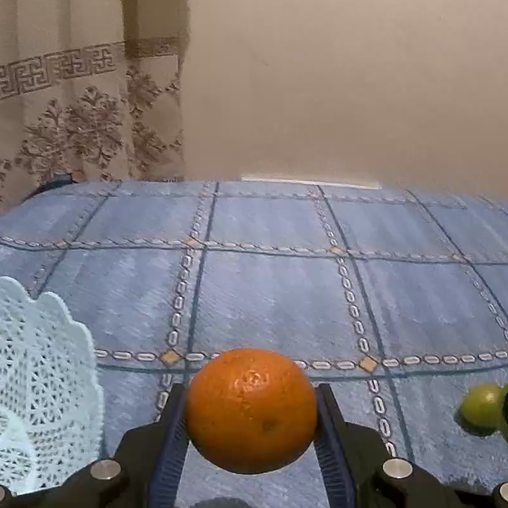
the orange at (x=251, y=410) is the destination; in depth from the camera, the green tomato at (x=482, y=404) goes closer
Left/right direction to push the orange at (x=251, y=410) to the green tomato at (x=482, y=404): right.
